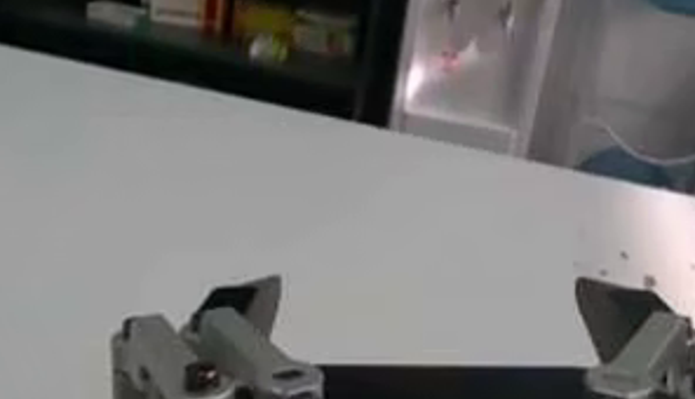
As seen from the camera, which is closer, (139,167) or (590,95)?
(139,167)

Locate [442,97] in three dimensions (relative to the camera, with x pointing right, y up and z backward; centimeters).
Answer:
(20.3, 21.8, -162.0)

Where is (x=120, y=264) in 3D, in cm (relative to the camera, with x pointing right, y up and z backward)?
(-12.5, -3.4, -44.0)

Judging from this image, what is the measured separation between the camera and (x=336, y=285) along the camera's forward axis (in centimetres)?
44.8

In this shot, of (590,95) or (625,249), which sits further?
(590,95)

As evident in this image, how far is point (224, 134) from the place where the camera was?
603 mm

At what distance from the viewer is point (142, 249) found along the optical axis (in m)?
0.456

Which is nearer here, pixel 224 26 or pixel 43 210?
pixel 43 210

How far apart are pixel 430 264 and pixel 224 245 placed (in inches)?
4.95

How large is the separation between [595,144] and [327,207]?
1.438 m

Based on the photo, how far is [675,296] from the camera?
477 millimetres

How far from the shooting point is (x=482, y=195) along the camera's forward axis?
1.863ft

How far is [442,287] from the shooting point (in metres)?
0.458

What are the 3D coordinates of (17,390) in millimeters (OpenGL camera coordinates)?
(-143, -82, -353)

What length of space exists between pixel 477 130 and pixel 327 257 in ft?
3.915

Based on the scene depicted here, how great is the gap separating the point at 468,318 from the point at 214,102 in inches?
12.73

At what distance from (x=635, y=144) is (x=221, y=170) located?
1.574 meters

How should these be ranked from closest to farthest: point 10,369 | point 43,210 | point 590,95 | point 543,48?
point 10,369 < point 43,210 < point 543,48 < point 590,95

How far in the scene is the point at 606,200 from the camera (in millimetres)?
586

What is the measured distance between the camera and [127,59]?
2.085 meters

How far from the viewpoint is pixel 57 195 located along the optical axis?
1.622 ft

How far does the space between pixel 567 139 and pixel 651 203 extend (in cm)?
128.4

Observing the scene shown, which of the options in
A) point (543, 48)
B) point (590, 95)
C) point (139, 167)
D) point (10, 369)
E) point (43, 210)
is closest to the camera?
point (10, 369)
